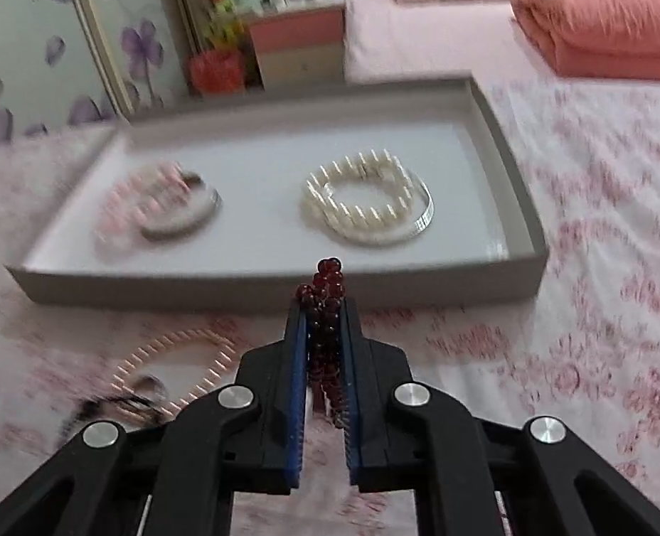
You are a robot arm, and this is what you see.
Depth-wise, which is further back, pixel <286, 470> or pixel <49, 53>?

pixel <49, 53>

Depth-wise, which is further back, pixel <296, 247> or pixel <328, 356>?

pixel <296, 247>

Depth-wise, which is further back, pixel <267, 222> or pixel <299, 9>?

pixel <299, 9>

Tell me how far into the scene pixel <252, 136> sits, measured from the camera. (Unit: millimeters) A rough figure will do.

364

